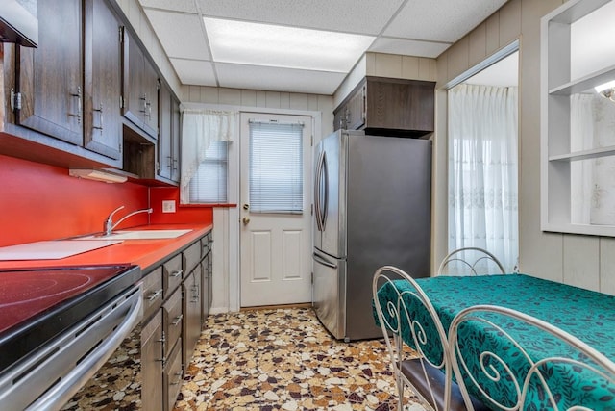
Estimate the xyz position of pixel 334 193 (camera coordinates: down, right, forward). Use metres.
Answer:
(-0.09, 0.22, 2.40)

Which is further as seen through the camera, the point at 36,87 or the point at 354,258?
the point at 354,258

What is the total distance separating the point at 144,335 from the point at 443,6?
234cm

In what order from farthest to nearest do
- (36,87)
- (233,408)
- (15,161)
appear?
(233,408), (15,161), (36,87)

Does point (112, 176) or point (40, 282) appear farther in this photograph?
point (112, 176)

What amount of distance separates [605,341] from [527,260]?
102cm

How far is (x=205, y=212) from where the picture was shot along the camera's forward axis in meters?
3.00

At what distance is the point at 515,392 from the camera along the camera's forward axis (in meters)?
0.67

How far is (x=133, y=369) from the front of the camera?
972 millimetres

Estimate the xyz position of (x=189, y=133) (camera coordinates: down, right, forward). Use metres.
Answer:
(-0.72, -1.17, 2.92)

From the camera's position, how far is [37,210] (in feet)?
4.67

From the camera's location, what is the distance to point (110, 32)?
56.0 inches

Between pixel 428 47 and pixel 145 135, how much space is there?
7.14ft

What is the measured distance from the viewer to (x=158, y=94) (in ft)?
7.17

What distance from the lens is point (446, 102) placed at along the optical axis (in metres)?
2.48

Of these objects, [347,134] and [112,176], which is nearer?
[112,176]

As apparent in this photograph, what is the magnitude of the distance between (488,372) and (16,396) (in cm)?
98

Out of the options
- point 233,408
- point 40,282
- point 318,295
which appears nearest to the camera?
point 40,282

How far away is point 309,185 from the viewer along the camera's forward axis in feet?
10.5

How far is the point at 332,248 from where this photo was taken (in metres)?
2.45

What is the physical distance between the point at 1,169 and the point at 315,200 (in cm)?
211

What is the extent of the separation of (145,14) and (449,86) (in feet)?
7.43

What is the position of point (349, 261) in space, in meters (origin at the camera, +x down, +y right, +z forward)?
(0.44, 0.33, 2.31)
